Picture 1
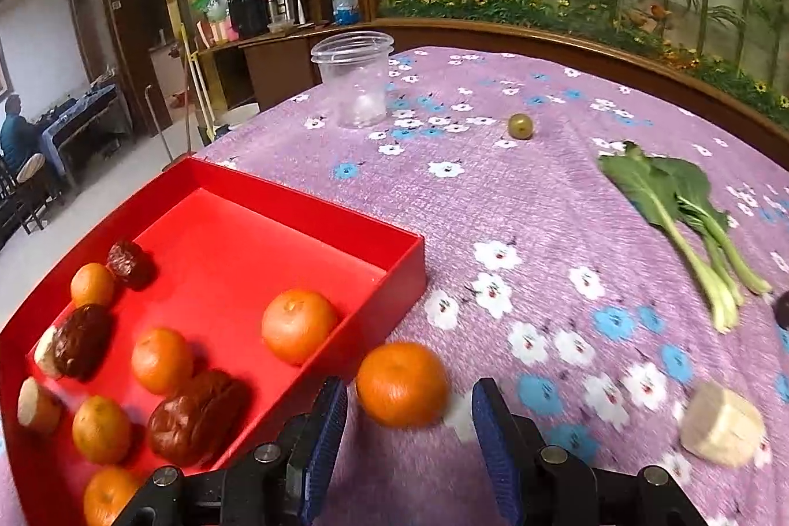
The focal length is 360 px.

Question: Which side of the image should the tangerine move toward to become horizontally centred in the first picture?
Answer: Right.

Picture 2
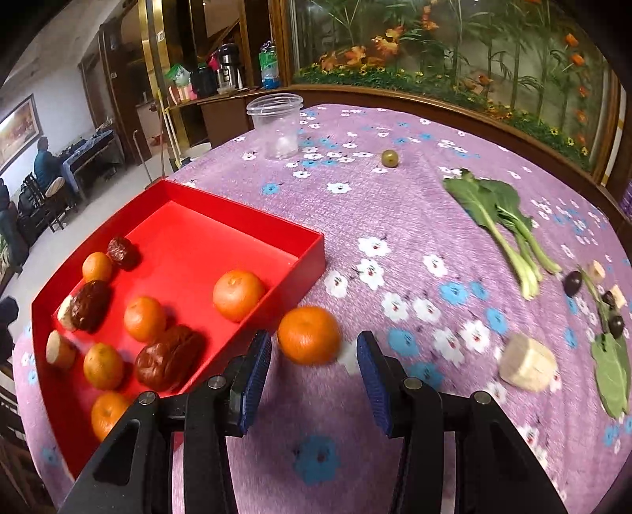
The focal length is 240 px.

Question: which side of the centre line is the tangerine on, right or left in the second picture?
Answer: Left.

